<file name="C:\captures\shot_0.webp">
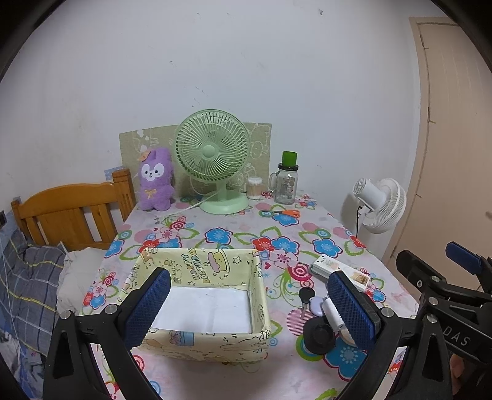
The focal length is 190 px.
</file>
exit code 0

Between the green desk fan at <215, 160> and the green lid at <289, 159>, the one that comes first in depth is the green desk fan.
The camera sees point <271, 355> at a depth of nine inches.
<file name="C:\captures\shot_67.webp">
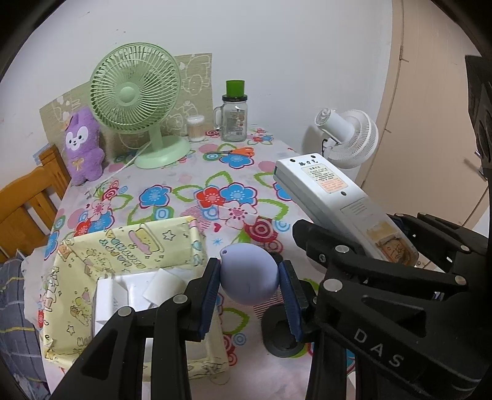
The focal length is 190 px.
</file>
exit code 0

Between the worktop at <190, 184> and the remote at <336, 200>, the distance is thirteen inches.
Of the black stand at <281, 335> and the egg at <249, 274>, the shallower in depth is the egg.
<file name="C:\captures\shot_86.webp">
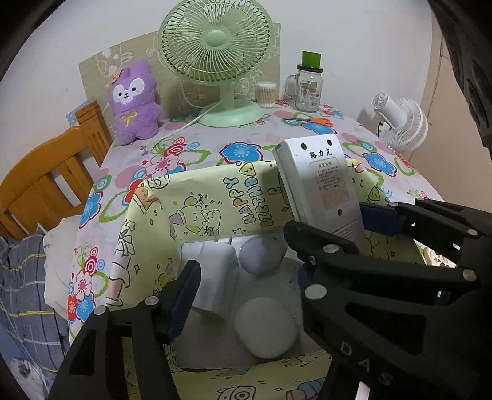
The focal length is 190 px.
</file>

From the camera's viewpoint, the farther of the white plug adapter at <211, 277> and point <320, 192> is the white plug adapter at <211, 277>.
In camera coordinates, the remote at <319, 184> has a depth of four inches.
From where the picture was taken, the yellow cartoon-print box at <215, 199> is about six inches away.
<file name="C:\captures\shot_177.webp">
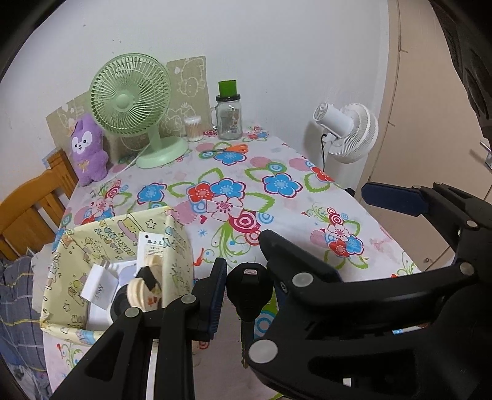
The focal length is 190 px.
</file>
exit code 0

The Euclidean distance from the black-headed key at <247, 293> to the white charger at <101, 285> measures nine inches.
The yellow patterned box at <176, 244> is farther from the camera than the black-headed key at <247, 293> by three inches.
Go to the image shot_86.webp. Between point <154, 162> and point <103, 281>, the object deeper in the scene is point <154, 162>.
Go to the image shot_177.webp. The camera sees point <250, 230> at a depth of twelve inches.
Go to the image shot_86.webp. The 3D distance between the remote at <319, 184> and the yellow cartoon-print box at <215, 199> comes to three inches.
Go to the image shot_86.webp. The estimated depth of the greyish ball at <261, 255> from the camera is seven inches.
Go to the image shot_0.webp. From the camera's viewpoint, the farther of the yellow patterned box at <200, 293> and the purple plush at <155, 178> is the purple plush.
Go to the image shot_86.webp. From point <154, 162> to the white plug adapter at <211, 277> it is eleven inches.
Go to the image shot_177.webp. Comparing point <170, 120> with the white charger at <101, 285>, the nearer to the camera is the white charger at <101, 285>.
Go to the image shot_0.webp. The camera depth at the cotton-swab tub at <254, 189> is twenty-eight inches.
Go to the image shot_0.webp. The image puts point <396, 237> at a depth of forty-three inches.
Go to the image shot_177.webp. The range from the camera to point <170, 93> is thirteen inches.
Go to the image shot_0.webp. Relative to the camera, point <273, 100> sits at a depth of twenty-five inches.
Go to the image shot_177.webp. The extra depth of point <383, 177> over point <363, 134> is eighteen inches.
